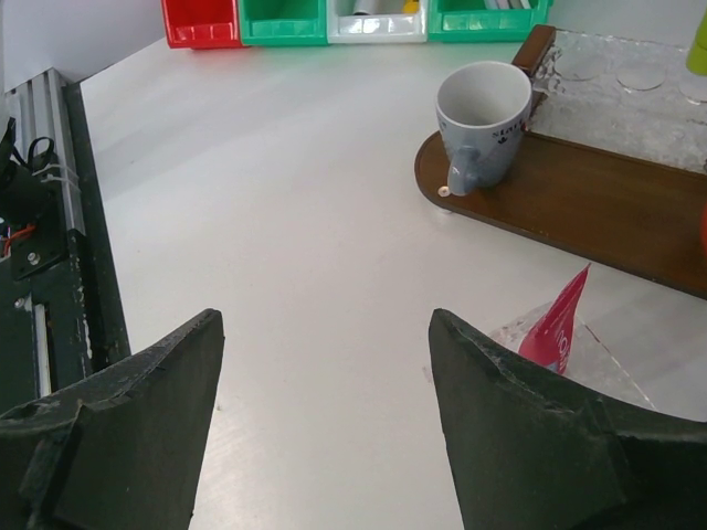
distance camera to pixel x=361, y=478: 0.353 metres
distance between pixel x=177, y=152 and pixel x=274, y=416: 0.357 metres
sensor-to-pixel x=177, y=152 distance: 0.576 metres
